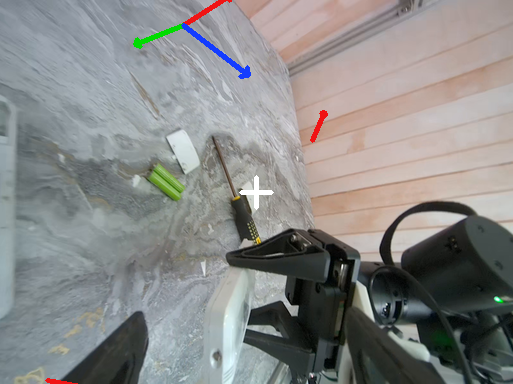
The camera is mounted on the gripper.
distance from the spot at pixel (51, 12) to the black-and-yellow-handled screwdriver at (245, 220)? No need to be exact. 294 millimetres
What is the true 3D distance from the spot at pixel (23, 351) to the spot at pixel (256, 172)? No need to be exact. roughly 376 millimetres
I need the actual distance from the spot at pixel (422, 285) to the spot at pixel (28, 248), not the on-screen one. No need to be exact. That's roughly 299 millimetres.
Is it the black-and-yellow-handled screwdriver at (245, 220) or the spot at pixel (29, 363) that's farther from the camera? My answer is the black-and-yellow-handled screwdriver at (245, 220).
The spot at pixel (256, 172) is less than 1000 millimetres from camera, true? yes
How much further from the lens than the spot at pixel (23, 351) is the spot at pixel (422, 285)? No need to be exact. Roughly 53 millimetres.
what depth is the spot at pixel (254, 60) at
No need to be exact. Roughly 524 millimetres.
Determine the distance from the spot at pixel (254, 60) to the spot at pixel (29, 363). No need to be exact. I get 579 millimetres.
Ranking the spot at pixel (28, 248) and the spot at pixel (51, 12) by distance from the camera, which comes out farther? I'd go with the spot at pixel (51, 12).
